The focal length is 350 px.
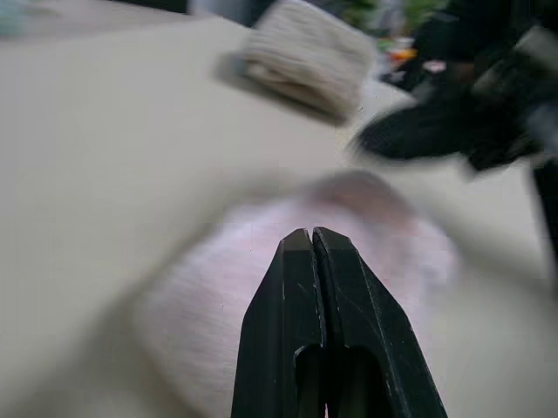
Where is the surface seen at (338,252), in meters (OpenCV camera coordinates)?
(0.013, 0.009, 0.076)

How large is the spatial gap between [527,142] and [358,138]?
0.085m

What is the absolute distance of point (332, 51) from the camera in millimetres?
434

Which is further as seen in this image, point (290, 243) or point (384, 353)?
point (290, 243)

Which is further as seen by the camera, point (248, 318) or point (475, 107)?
point (475, 107)

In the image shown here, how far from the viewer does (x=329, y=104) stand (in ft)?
1.341

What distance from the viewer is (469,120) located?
174 mm

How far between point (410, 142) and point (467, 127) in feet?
0.106

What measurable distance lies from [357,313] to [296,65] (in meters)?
0.385

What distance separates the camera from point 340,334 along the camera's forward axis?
5.9cm

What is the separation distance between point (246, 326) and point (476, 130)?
16.7 cm

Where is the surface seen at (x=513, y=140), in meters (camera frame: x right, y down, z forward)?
(0.122, -0.036, 0.176)

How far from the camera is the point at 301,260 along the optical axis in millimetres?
75

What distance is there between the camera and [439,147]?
0.569 ft

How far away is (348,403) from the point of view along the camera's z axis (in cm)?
6.0

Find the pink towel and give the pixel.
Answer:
[227,297]

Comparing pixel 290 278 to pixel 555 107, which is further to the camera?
pixel 555 107

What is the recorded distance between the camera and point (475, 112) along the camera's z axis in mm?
175
